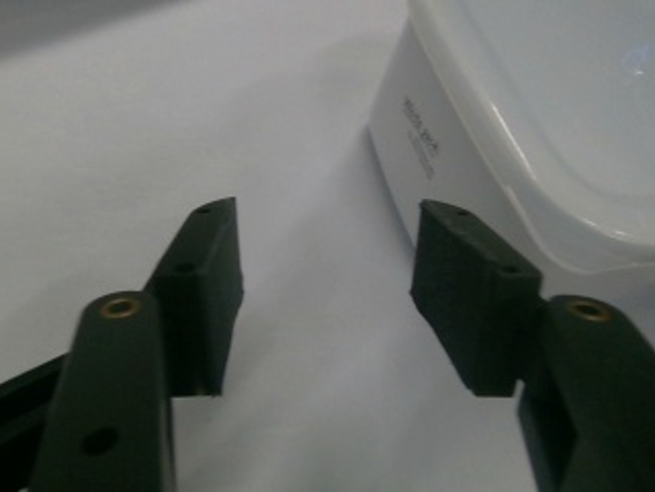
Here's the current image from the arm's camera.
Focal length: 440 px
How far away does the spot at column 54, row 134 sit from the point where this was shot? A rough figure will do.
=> 146 mm
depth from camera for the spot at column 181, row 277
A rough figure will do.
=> 75 mm
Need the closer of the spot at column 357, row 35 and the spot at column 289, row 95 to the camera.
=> the spot at column 289, row 95
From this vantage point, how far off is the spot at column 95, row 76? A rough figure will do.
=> 163 mm
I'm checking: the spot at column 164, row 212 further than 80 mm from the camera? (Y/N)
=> Y
